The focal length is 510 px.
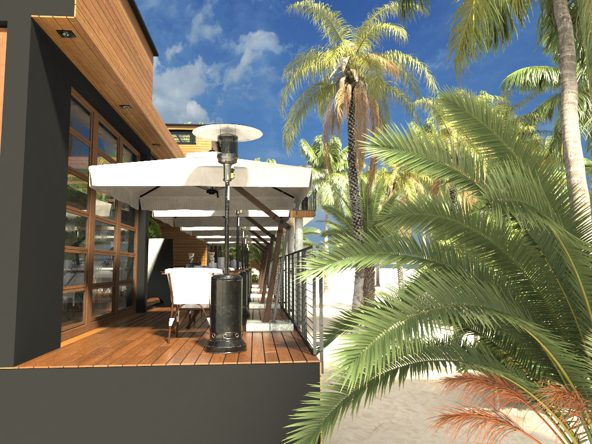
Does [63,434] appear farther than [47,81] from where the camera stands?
No

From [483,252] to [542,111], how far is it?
25272 millimetres

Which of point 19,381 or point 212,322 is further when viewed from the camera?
point 212,322

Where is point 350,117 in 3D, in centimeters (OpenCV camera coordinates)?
(215, -379, 2040)

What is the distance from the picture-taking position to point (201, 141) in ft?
74.9

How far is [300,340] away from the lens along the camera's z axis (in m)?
5.53

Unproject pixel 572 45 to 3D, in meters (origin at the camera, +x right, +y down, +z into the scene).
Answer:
(6.03, -3.63, 11.20)

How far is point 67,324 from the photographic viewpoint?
5.76 metres

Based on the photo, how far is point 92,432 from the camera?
13.6 ft

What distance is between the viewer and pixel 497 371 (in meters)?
3.70

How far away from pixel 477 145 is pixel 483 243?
954mm

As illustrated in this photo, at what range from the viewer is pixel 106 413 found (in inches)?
165

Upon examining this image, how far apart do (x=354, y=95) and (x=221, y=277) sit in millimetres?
16832

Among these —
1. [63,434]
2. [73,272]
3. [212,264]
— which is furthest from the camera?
[212,264]

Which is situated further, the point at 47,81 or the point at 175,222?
the point at 175,222

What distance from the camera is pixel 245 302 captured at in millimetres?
8172

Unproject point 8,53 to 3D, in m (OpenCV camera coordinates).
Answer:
(-2.47, -1.37, 4.42)

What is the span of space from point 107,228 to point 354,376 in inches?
212

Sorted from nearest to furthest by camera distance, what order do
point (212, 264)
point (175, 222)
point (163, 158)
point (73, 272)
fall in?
1. point (73, 272)
2. point (212, 264)
3. point (163, 158)
4. point (175, 222)

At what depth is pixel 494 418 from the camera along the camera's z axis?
13.9ft

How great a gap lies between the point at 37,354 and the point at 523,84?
28.1 meters

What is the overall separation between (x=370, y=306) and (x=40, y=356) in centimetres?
313

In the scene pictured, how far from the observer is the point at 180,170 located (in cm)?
552
